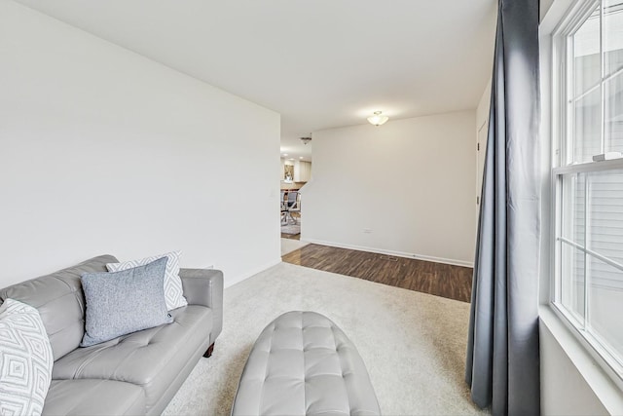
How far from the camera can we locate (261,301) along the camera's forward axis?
2.67m

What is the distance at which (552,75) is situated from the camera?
124 centimetres

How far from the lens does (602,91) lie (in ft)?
3.18

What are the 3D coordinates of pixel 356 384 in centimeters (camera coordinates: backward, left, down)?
(-111, -21, 82)

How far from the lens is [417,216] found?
423 cm

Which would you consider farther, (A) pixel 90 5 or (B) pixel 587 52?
(A) pixel 90 5

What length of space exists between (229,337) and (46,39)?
8.43 ft

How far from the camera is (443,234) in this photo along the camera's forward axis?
4023mm

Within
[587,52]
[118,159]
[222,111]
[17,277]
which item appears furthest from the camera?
[222,111]

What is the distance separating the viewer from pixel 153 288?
1.49 meters

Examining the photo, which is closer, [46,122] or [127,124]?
[46,122]

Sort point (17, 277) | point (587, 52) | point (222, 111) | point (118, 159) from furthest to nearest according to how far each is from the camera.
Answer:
point (222, 111) > point (118, 159) > point (17, 277) > point (587, 52)

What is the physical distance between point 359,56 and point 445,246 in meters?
3.27

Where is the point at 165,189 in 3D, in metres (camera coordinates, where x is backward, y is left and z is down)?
(-2.43, 1.48, -0.19)

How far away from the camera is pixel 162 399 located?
1.20 meters

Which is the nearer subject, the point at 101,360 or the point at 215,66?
the point at 101,360

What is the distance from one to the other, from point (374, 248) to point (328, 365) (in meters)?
3.63

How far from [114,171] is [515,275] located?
9.49 ft

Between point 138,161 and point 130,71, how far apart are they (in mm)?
781

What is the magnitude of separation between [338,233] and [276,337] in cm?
371

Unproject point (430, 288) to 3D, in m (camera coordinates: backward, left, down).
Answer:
(-2.98, -1.48, 1.01)

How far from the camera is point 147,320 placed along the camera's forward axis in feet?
4.64

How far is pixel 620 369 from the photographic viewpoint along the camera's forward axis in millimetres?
797
